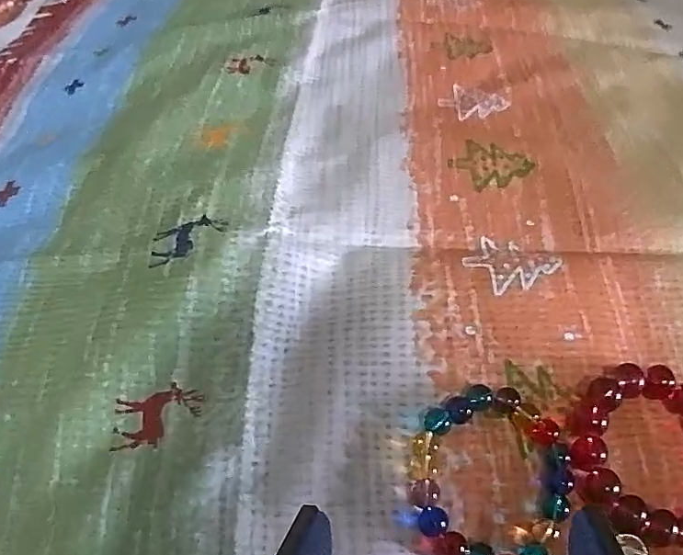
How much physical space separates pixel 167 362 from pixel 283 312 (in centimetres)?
5.0

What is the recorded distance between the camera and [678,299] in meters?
0.221

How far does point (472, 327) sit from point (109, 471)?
0.486ft

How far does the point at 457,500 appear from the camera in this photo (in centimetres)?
17.1

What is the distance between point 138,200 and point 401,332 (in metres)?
0.154

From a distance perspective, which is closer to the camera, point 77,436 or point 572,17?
point 77,436

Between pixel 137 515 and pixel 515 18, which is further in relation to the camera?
pixel 515 18

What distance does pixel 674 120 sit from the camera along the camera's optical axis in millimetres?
314

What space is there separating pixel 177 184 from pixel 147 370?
10.9 cm

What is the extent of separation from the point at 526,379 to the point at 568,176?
0.422 feet

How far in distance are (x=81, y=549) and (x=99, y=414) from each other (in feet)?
0.172

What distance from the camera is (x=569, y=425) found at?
18.7 cm

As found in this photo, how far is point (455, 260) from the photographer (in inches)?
9.46

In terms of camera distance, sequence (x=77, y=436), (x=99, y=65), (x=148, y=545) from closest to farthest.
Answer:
(x=148, y=545) < (x=77, y=436) < (x=99, y=65)

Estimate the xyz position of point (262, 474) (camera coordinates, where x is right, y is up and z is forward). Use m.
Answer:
(-0.028, -0.064, 0.179)

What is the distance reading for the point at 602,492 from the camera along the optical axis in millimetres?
164

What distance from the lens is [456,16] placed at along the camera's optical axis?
402mm

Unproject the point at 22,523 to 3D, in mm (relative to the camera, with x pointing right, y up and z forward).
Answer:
(-122, -81, 169)

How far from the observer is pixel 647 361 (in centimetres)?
20.4

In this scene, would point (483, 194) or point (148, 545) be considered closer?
point (148, 545)

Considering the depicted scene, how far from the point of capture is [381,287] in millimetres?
232

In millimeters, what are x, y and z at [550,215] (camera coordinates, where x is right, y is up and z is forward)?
(98, 32, 258)

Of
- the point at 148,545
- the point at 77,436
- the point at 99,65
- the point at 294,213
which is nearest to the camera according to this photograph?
the point at 148,545
